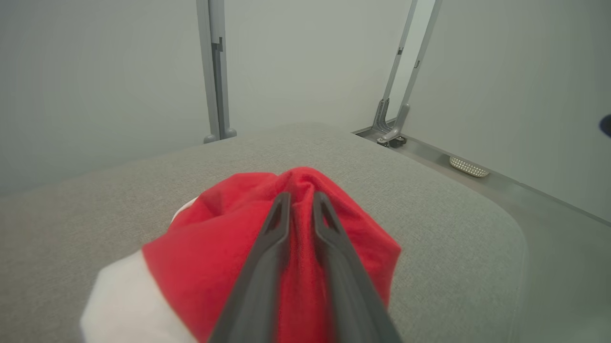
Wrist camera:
What's the range from the camera to the point at 508,44? I need it in centimetres. Reply in plain English. -> 78 cm.
What's the range from the camera to the point at 455,131? I need it in centimetres. Reply in plain English. -> Estimated at 99 cm.
the point at 67,222 vs the point at 533,110, which is further away
Reply in plain English. -> I think the point at 533,110.
Can you tell how far the point at 171,147 is from the camera? I need it in centimetres. Reply in plain English. -> Close to 64 cm.
